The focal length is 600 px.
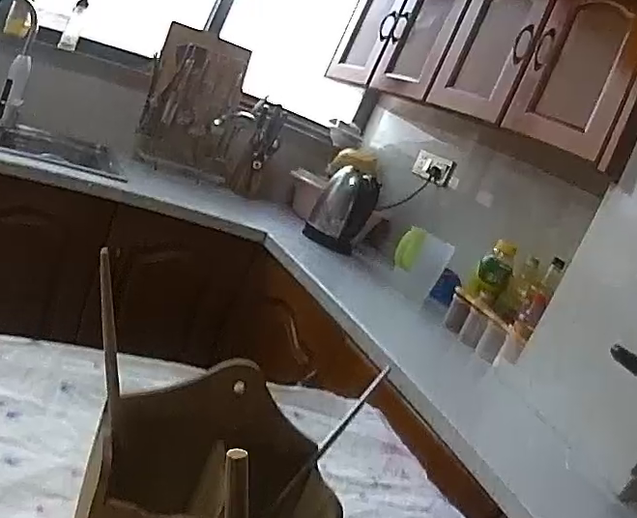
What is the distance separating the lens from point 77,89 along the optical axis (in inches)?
65.23

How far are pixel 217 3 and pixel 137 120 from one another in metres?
0.52

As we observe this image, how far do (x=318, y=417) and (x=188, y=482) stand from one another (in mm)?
386

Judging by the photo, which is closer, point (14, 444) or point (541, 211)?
point (14, 444)

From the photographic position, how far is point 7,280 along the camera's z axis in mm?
1215

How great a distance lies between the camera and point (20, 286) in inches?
48.63

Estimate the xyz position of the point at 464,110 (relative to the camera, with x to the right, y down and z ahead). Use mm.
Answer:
(353, -366, 1381)

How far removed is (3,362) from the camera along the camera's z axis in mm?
523

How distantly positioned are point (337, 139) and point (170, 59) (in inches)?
28.74

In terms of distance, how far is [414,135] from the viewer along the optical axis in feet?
6.67

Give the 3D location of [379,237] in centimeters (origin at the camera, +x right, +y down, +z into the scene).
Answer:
(19.6, -7.3, 192.1)

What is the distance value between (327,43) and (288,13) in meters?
0.18

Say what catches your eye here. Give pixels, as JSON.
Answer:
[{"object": "wooden utensil holder", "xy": [197, 505]}, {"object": "thin metal utensil", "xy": [339, 428]}, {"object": "wooden stick", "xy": [108, 324]}]

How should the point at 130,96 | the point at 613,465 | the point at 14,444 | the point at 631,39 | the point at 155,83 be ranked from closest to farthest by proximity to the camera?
the point at 14,444, the point at 613,465, the point at 631,39, the point at 155,83, the point at 130,96

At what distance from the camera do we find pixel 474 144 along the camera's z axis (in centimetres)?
176.5

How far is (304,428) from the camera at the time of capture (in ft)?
2.25

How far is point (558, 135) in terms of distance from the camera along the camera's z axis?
1132 mm

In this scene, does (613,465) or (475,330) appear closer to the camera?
(613,465)
